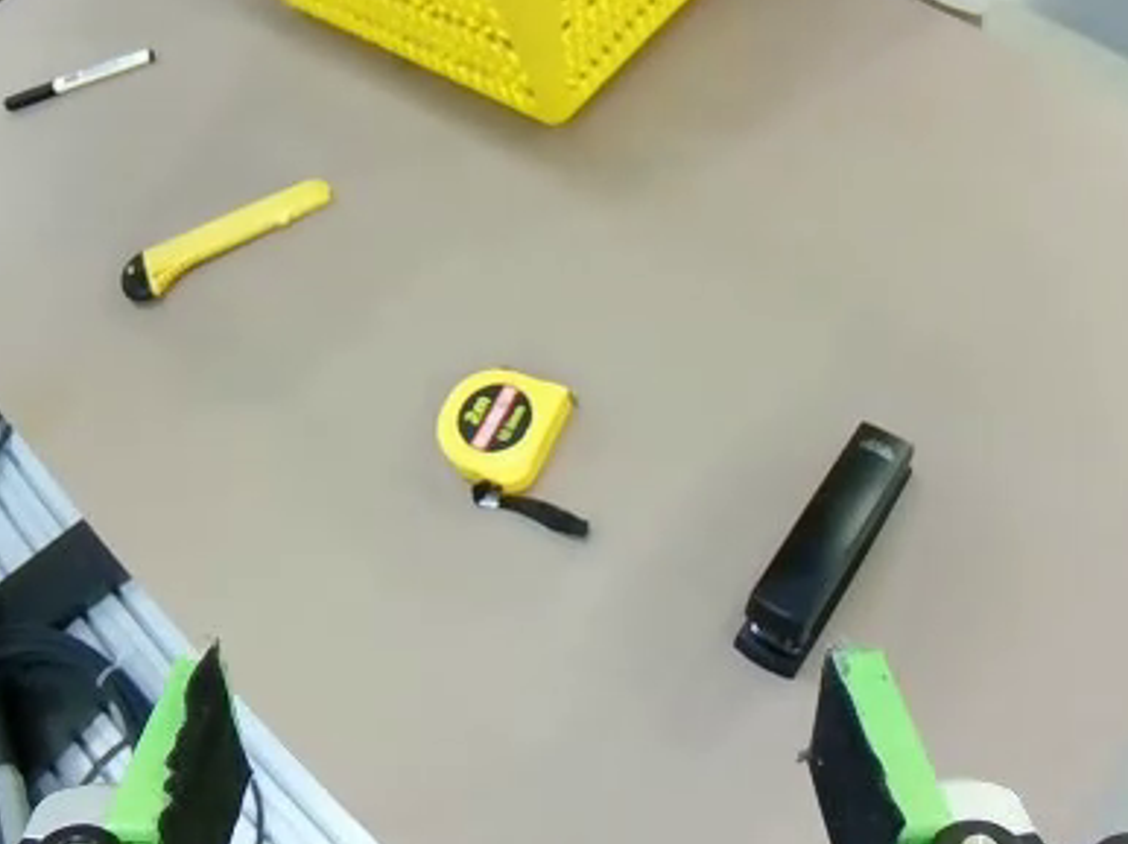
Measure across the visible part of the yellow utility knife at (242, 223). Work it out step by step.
Actual size ≈ 14.1 cm
Edge pixels: (123, 290), (317, 182)
Size in the image = √((317 - 123)² + (290 - 182)²) = 222 px
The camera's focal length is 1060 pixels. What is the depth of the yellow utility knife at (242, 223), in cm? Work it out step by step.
Distance from the camera = focal length × actual size / size in the image = 1060 × 14.1 / 222 = 67.3 cm
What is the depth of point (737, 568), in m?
0.49
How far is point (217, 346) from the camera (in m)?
0.62
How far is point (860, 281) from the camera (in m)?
0.55
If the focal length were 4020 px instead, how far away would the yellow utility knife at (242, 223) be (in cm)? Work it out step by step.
Distance from the camera = focal length × actual size / size in the image = 4020 × 14.1 / 222 = 255.3 cm
